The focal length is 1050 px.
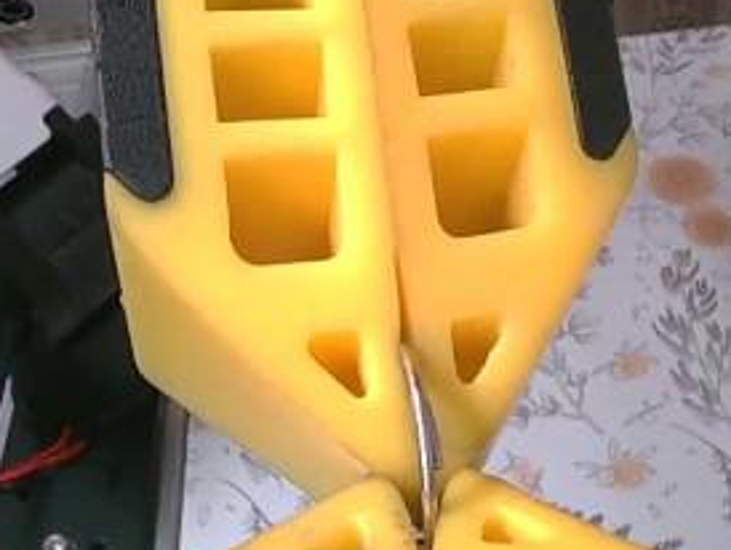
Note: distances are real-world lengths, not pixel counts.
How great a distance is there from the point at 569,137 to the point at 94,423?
0.417 m

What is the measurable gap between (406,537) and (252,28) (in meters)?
0.047

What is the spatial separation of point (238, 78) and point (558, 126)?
1.23 inches

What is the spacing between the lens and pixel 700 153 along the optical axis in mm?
595

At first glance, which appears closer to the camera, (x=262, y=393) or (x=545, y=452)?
(x=262, y=393)

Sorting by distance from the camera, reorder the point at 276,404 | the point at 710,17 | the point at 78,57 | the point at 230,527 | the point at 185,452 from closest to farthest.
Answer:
the point at 276,404, the point at 230,527, the point at 185,452, the point at 78,57, the point at 710,17

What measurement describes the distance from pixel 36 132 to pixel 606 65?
13.57 inches

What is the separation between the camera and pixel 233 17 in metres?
0.096

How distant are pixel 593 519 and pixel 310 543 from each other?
0.387 m

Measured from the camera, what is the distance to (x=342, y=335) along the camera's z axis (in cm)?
9.4

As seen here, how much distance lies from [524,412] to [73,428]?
203 millimetres

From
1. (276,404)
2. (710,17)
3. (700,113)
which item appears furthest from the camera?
(710,17)

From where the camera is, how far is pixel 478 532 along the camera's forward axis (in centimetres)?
8.4

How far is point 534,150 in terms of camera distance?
10.0 cm

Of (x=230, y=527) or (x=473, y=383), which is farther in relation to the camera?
(x=230, y=527)

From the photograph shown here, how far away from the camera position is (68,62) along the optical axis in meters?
0.711

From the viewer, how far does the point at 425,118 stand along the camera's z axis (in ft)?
0.320

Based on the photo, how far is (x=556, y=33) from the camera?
0.332 ft

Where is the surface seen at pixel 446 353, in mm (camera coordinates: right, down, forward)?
(7, 7, 95)

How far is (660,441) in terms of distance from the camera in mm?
469

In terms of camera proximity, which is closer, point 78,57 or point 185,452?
point 185,452

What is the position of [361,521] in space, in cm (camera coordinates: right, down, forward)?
(0.0, 1.9, 8.6)

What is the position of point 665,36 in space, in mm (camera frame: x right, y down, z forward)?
(201, -159, 676)
